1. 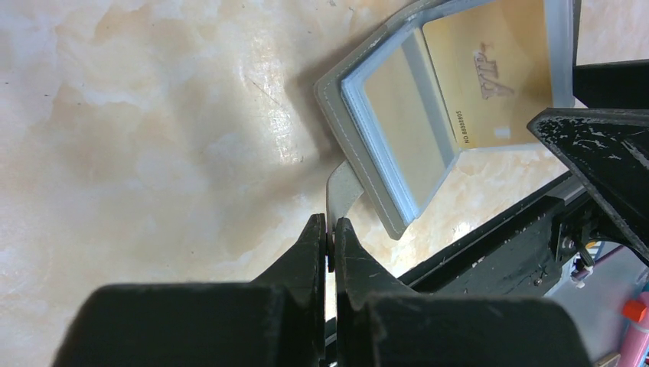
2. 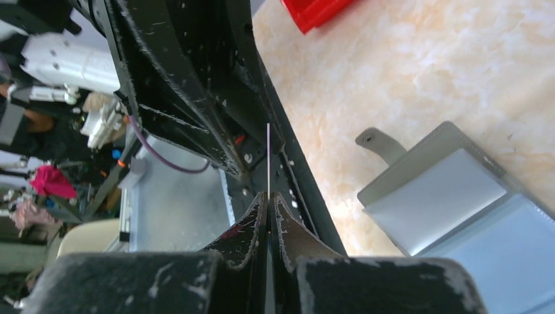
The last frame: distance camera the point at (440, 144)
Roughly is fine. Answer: 23 centimetres, roughly.
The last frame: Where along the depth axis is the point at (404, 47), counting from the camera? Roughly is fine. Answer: It's about 32 centimetres away.
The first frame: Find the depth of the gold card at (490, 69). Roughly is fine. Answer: About 17 centimetres.
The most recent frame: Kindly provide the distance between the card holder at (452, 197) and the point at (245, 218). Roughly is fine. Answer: About 19 centimetres apart.
